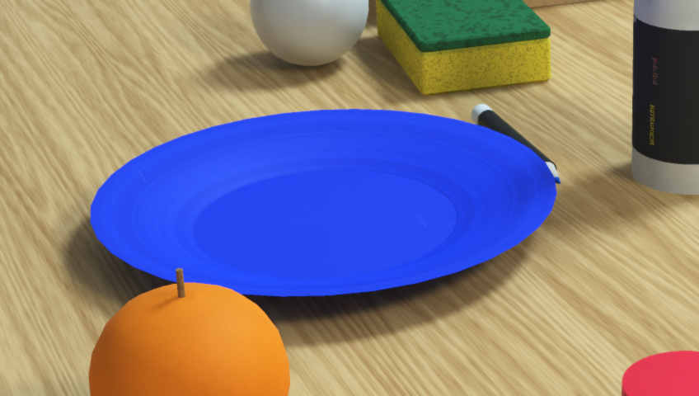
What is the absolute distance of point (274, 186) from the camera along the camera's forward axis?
868 mm

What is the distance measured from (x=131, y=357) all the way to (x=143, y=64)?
462 mm

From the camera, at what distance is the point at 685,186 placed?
84.3cm

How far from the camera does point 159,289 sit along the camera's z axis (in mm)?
638

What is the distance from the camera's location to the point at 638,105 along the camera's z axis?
847 mm

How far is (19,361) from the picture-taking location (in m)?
0.73

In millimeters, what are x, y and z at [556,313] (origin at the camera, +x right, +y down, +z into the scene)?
(84, 47, 743)

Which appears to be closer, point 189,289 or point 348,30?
point 189,289

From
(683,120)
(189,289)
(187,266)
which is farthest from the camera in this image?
(683,120)

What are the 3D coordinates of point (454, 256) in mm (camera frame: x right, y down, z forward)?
(44, 25, 767)

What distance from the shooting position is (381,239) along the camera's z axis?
807 mm

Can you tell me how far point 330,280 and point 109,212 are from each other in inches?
4.65

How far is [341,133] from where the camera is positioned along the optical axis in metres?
0.90

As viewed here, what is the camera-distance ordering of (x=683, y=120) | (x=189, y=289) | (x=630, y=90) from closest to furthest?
(x=189, y=289) → (x=683, y=120) → (x=630, y=90)

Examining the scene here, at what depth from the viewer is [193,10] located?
45.04 inches

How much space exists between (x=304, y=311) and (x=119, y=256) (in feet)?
0.27

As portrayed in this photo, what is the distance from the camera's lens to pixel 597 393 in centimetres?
68.2

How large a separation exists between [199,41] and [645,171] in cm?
33.5

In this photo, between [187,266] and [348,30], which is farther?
[348,30]

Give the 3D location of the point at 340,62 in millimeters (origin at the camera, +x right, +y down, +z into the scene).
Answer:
(-5, -77, 1040)

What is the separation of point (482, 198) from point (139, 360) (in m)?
0.26

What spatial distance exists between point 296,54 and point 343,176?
155 mm

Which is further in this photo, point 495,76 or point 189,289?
point 495,76
